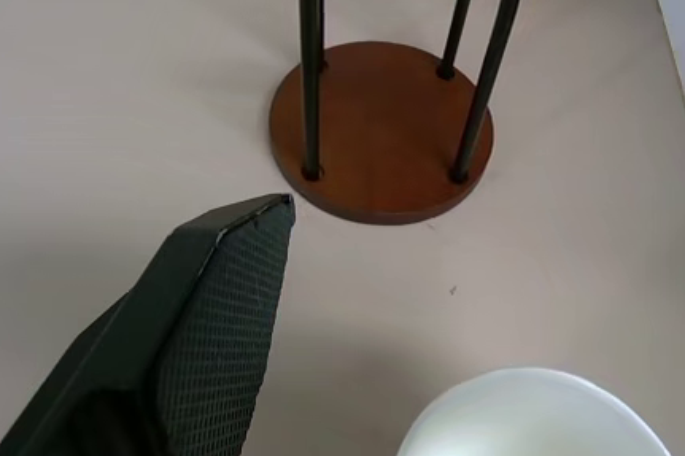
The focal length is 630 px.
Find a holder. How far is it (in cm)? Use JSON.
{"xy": [393, 108], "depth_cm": 30.0}
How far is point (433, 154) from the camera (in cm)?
28.8
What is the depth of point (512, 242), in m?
0.278
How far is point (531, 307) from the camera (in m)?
0.262
